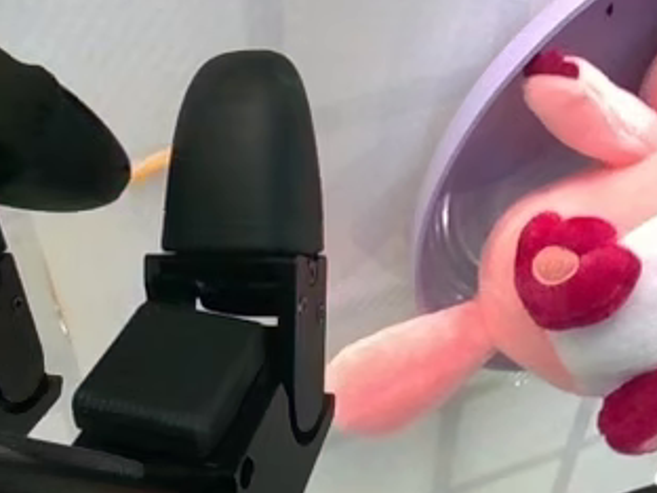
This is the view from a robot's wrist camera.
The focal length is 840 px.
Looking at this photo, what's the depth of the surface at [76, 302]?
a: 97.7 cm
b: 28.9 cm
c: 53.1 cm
b: 28.9 cm
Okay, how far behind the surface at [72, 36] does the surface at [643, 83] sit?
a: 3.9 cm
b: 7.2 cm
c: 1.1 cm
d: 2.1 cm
b: 7.2 cm
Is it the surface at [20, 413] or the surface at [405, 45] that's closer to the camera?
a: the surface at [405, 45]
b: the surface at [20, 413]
b: the surface at [20, 413]
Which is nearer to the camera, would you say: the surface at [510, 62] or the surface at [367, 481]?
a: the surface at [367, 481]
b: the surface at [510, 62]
b: the surface at [510, 62]
